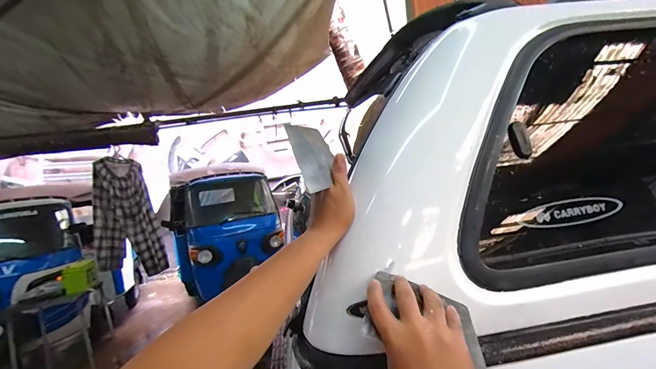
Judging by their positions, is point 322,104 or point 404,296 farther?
point 322,104

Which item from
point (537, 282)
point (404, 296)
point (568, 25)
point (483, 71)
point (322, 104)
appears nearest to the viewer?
point (404, 296)

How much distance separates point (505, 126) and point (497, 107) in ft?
0.11

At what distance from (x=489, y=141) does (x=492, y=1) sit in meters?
0.33

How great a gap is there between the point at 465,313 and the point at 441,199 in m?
0.26

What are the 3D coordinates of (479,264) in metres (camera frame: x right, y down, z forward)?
(0.209, 0.110, 0.409)

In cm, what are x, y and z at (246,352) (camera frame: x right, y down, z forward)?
(-8.2, 16.9, 29.8)

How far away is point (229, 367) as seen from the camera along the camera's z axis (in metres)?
0.29

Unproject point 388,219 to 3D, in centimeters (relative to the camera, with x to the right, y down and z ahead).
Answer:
(12.2, 7.1, 60.2)

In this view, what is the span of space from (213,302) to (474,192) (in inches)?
15.00

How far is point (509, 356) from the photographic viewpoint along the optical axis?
39.1 cm

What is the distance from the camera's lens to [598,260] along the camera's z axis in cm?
43.0

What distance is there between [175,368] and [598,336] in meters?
0.54

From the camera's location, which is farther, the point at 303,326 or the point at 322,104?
the point at 322,104

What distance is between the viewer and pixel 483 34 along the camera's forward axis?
601mm

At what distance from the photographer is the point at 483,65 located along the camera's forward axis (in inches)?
24.79

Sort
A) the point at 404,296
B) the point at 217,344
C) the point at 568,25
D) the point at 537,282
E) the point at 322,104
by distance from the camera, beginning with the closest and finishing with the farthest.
the point at 217,344
the point at 404,296
the point at 537,282
the point at 568,25
the point at 322,104

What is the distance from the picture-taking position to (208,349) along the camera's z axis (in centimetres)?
28.3

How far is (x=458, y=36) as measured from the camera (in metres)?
0.59

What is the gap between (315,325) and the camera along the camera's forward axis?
0.58 meters

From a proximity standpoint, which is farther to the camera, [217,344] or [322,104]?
[322,104]

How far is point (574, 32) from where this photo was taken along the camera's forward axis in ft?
1.81

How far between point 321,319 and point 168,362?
37.6 cm
